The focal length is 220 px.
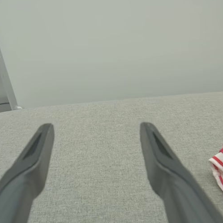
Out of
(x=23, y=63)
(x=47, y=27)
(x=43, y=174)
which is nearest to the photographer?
(x=43, y=174)

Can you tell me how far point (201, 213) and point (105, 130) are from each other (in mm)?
306

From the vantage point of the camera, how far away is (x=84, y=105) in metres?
0.48

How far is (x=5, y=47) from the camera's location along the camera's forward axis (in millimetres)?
660

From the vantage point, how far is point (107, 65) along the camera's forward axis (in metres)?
0.69

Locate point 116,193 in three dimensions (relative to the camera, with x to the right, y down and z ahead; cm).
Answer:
(0.6, 9.7, 25.9)

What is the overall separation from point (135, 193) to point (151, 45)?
49.8cm

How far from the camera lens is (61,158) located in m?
0.32

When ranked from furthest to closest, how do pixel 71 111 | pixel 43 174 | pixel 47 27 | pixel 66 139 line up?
1. pixel 47 27
2. pixel 71 111
3. pixel 66 139
4. pixel 43 174

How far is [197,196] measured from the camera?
7.1 cm

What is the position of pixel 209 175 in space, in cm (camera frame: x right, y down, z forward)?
(11.7, 7.6, 27.2)

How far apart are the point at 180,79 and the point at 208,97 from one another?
0.813ft

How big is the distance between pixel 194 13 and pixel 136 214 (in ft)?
1.84

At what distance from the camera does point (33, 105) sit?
0.76 meters

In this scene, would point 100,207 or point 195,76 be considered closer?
point 100,207

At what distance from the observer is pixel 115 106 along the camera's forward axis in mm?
457

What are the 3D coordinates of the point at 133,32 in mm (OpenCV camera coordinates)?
(63, -225, 634)

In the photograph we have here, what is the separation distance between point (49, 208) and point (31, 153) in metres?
0.19

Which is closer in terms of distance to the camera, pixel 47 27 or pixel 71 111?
pixel 71 111

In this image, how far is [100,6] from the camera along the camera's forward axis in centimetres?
59.9

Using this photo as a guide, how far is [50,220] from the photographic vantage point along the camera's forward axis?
234 millimetres

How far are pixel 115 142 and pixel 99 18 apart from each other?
41.6 centimetres

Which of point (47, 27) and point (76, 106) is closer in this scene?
point (76, 106)
